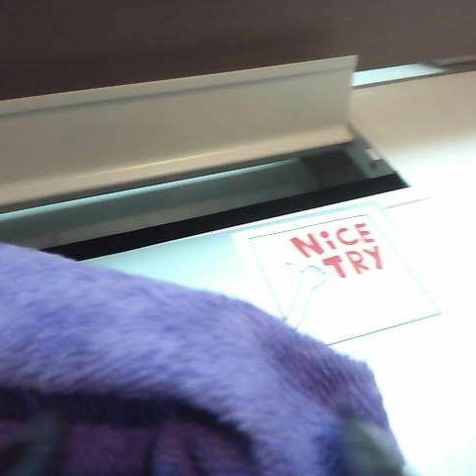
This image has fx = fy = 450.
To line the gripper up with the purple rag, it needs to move 7 millimetres to the left.
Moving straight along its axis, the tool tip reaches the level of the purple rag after 9 millimetres.
